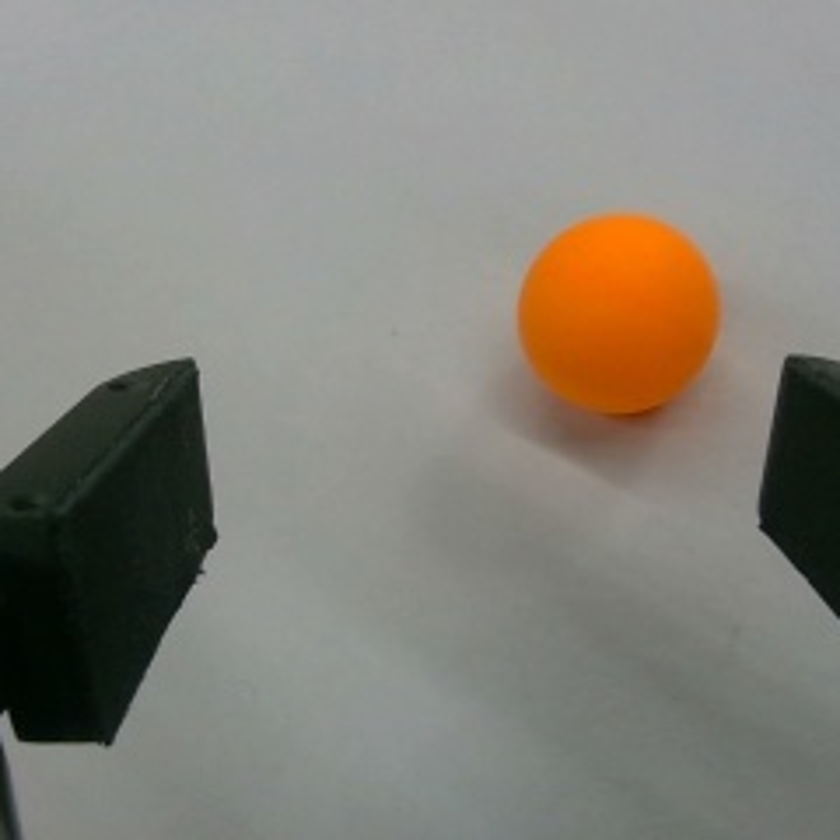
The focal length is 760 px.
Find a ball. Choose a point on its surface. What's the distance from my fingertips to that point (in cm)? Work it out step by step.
Where the fingertips would meet: pixel (492, 478), depth ≈ 11.2 cm
Ball: pixel (621, 313), depth ≈ 14.5 cm
Forward = object depth - fingertip depth = 14.5 - 11.2 = 3.3 cm
Right of the fingertips ≈ 2.7 cm
Down from the fingertips ≈ -2.9 cm
Total distance = √(forward² + right² + down²) = √(3.3² + 2.7² + (-2.9)²) = 5.2 cm
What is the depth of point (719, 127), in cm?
20.9
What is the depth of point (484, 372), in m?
0.179
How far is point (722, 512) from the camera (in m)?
0.152
